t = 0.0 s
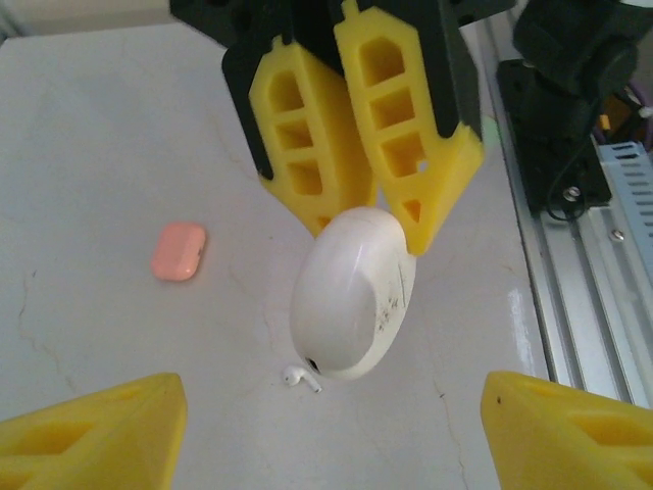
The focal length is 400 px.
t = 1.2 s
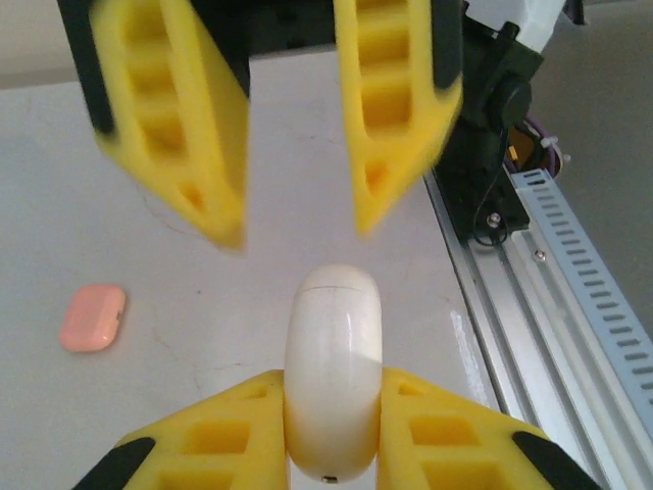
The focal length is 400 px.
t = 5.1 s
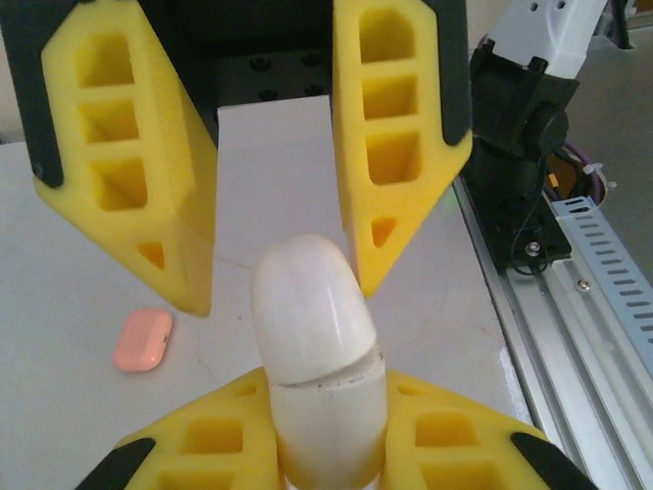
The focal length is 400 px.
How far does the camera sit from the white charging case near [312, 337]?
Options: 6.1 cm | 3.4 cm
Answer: 6.1 cm
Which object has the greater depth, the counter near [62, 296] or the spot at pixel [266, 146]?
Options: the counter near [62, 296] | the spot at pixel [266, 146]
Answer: the spot at pixel [266, 146]
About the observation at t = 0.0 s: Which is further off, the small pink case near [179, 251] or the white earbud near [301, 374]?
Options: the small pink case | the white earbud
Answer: the small pink case
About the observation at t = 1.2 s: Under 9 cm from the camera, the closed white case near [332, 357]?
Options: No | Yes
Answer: Yes
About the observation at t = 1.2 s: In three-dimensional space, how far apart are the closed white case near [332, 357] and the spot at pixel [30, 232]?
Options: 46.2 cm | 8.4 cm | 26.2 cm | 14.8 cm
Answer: 46.2 cm
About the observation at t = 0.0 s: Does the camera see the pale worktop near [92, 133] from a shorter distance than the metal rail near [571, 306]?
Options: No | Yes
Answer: No
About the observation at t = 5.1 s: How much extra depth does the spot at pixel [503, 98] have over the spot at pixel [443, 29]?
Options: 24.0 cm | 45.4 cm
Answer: 24.0 cm
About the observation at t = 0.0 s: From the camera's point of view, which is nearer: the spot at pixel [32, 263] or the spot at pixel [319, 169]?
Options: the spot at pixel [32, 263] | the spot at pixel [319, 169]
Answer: the spot at pixel [319, 169]
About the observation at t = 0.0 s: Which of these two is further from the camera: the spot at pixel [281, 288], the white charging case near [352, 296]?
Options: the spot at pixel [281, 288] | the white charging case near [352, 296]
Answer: the spot at pixel [281, 288]
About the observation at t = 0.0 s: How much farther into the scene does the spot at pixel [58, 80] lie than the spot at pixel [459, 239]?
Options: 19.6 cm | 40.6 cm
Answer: 19.6 cm
